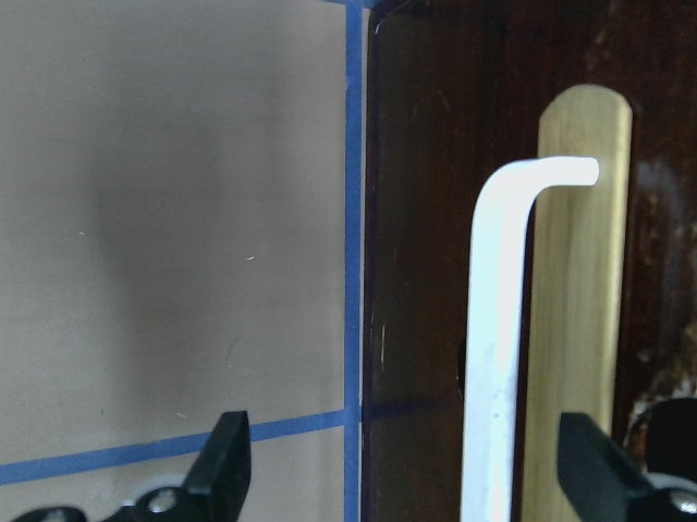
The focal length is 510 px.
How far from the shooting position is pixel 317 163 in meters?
0.295

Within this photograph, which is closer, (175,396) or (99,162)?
(99,162)

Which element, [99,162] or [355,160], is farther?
[355,160]

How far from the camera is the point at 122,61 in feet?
0.833

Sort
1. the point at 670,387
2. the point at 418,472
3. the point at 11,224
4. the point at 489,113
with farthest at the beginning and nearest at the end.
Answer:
the point at 418,472
the point at 11,224
the point at 489,113
the point at 670,387

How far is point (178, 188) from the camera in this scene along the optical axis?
27.1 centimetres

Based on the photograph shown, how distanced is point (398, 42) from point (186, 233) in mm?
154

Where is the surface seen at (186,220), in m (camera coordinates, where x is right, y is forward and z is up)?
(-0.092, 0.274, 0.021)

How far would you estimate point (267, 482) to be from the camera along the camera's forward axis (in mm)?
307

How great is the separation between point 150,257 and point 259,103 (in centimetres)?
10.2

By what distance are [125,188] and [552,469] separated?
234 mm

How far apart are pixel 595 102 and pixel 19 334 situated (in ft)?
0.896

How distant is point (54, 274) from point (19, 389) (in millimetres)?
60

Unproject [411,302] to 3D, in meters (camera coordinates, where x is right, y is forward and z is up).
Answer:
(0.029, 0.276, -0.023)

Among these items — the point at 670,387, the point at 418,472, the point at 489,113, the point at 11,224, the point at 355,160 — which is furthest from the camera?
the point at 355,160

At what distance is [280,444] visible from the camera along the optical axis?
306 millimetres

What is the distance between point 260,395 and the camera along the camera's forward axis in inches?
11.78

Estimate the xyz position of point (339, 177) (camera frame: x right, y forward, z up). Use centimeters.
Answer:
(-1.1, 30.2, 4.9)

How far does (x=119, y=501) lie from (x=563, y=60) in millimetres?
304

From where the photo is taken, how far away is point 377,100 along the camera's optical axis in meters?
0.295

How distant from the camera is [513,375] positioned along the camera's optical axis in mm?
162

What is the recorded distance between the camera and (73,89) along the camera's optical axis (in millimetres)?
247

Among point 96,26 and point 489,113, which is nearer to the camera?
point 489,113
